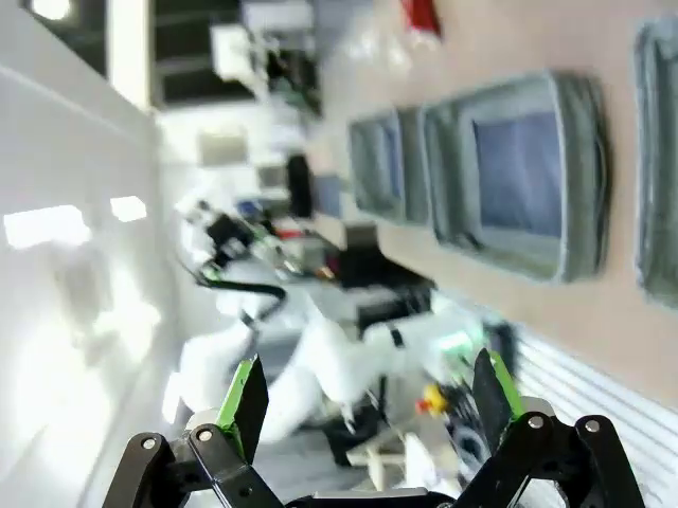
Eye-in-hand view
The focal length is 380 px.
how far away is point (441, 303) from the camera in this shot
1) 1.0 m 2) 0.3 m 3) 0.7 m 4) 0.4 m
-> 1)
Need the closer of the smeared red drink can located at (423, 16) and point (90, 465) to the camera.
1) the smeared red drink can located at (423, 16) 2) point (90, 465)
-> 1)
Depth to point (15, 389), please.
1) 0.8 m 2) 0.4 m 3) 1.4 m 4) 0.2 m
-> 3)
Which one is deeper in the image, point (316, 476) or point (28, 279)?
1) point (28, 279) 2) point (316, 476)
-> 2)
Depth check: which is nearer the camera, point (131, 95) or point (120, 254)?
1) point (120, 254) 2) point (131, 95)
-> 1)
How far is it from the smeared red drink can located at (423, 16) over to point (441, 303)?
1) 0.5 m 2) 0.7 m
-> 2)
